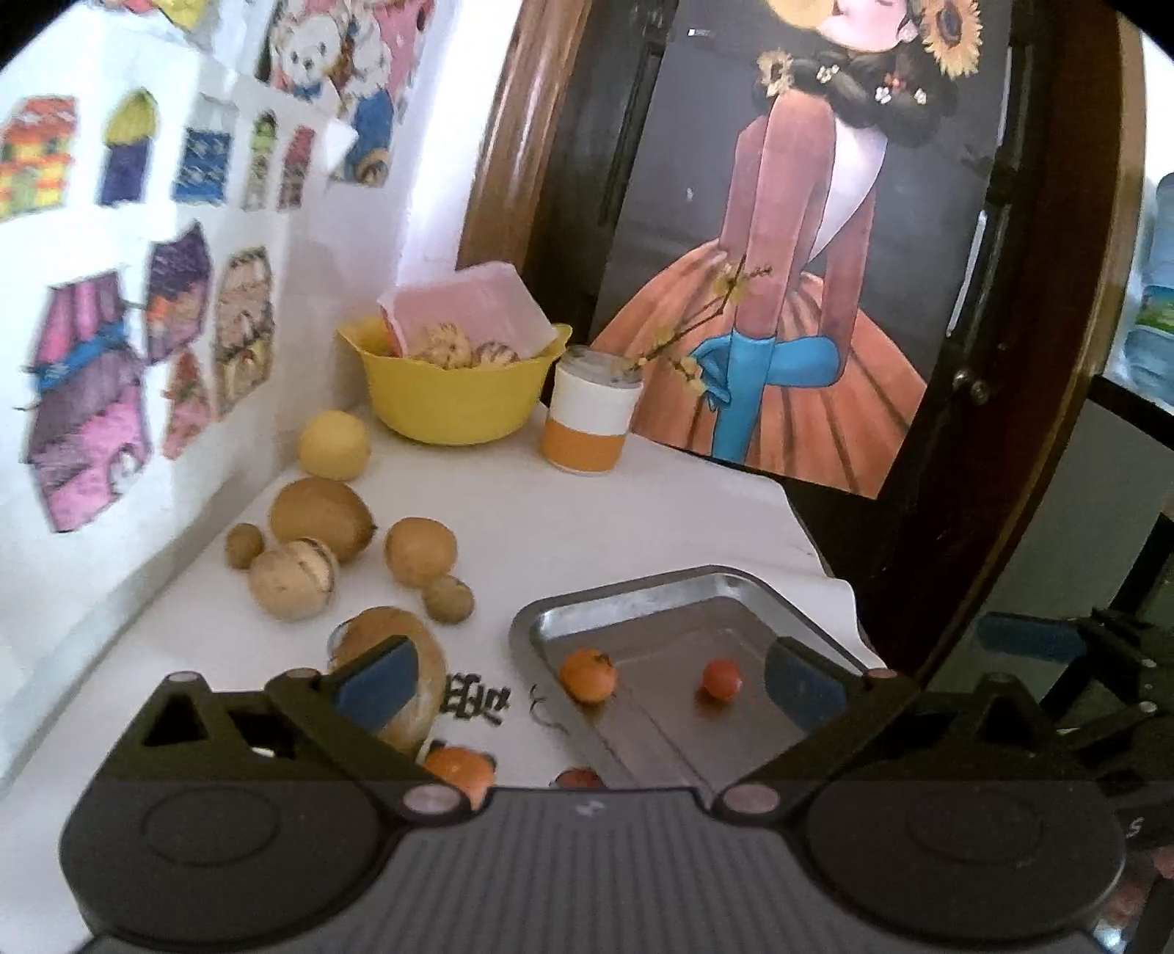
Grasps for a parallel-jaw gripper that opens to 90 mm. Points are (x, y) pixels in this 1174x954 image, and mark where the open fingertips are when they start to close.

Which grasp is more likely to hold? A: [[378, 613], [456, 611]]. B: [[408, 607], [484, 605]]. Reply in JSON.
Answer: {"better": "B", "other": "finger_hits_object"}

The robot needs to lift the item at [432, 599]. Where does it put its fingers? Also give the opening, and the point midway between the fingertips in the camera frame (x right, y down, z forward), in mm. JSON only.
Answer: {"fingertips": [[410, 582], [485, 642]], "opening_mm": 65, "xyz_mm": [-84, 58, 303]}

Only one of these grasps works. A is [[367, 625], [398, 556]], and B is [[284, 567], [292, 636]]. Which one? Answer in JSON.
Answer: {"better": "B", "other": "misses"}

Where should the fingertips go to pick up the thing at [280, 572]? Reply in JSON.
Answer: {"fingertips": [[230, 592], [360, 601]]}

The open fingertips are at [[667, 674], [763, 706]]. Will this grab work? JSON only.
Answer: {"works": true}

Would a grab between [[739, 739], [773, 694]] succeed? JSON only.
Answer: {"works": false, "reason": "misses"}

